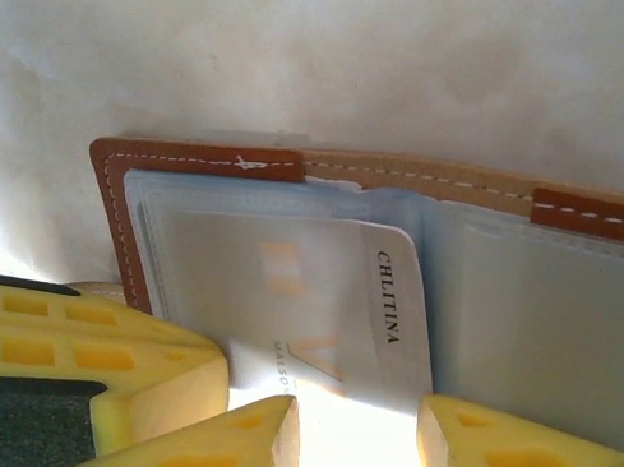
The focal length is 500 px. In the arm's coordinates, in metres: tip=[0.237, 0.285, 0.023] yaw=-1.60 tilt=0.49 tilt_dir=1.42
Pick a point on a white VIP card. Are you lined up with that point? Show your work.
White VIP card: pixel (309, 300)
Going straight down, the gripper lands at: (377, 396)
Gap right in the image ~ -0.015 m
Gap up in the image ~ 0.018 m
Image right, in the arm's axes = (cos(yaw), sin(yaw)) = (cos(-1.60), sin(-1.60)) = (-0.029, -1.000)
Image up, in the arm's axes = (-sin(yaw), cos(yaw)) = (1.000, -0.029)
Move = gap right * image right + gap up * image up = -0.015 * (-0.029, -1.000) + 0.018 * (1.000, -0.029) = (0.018, 0.014) m
New position = tip + move = (0.237, 0.285) + (0.018, 0.014) = (0.255, 0.299) m
Length of the move = sqrt(0.018**2 + 0.014**2) = 0.023 m
Lined up (within 0.02 m)? 0.023 >= 0.02, so no
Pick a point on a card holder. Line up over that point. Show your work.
Card holder: pixel (592, 313)
Going straight down, the gripper lands at: (377, 396)
Gap right in the image ~ 0.034 m
Gap up in the image ~ 0.027 m
Image right, in the arm's axes = (cos(yaw), sin(yaw)) = (cos(-1.60), sin(-1.60)) = (-0.029, -1.000)
Image up, in the arm's axes = (-sin(yaw), cos(yaw)) = (1.000, -0.029)
Move = gap right * image right + gap up * image up = 0.034 * (-0.029, -1.000) + 0.027 * (1.000, -0.029) = (0.026, -0.035) m
New position = tip + move = (0.237, 0.285) + (0.026, -0.035) = (0.263, 0.250) m
Length of the move = sqrt(0.026**2 + (-0.035)**2) = 0.044 m
Lined up to begin with (within 0.02 m)? 0.044 >= 0.02, so no
